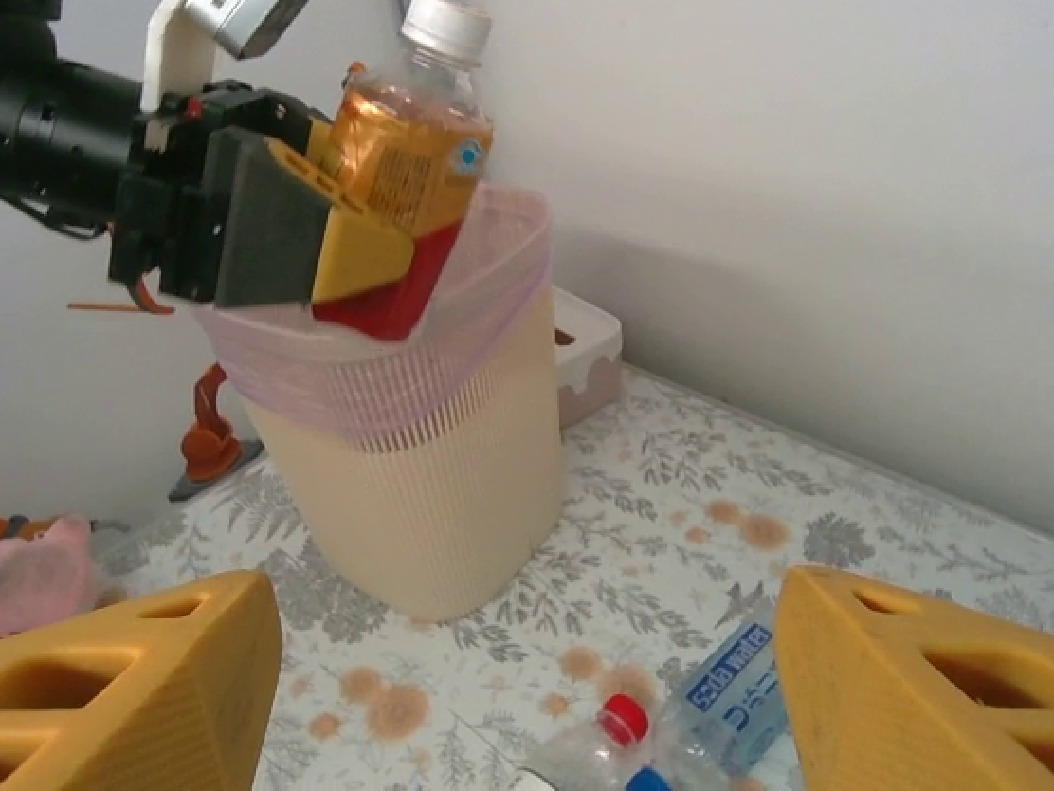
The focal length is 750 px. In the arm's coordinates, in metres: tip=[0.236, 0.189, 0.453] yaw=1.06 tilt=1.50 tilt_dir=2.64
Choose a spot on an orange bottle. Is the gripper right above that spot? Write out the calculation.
Orange bottle: at (412, 118)
Going straight down, the gripper lands: below the picture
Gap right in the picture ≈ -0.039 m
Gap up in the picture ≈ 0.202 m
Picture right, in the arm's axes = (cos(yaw), sin(yaw)) = (cos(1.06), sin(1.06)) = (0.489, 0.872)
Picture up, in the arm's axes = (-sin(yaw), cos(yaw)) = (-0.872, 0.489)
Move = gap right × picture right + gap up × picture up = -0.039 × (0.489, 0.872) + 0.202 × (-0.872, 0.489) = (-0.195, 0.065) m
Target = tip + move = (0.236, 0.189) + (-0.195, 0.065) = (0.041, 0.254) m
Distance to move = √((-0.195)² + 0.065²) = 0.206 m
Lined up (within 0.02 m)? 0.206 ≥ 0.02, so no
